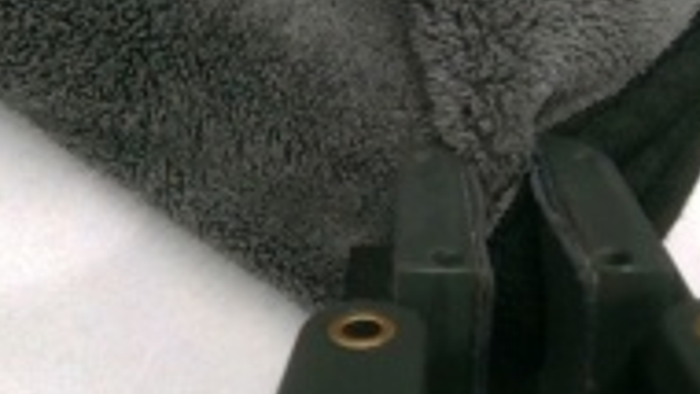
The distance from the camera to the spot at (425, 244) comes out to 0.079 m.
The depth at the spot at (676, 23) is 0.110 m.
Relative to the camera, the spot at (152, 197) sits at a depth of 0.104 m.
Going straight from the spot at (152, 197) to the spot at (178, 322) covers 0.021 m.
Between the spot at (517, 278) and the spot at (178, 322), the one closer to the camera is the spot at (517, 278).
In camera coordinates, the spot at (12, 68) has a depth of 0.100 m.
